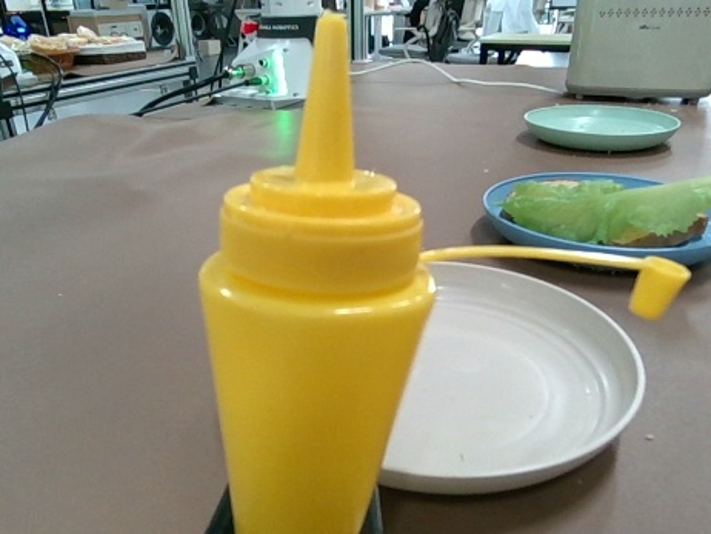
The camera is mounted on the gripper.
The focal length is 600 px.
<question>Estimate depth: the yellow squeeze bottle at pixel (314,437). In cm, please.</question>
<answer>9.0 cm</answer>
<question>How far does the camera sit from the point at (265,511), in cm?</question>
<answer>10.1 cm</answer>
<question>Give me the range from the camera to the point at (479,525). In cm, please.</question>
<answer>22.5 cm</answer>
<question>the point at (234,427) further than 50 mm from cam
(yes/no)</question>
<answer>yes</answer>
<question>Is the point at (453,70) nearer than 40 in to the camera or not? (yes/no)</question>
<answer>no</answer>
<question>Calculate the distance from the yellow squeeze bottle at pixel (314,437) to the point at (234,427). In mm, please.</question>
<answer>14 mm</answer>
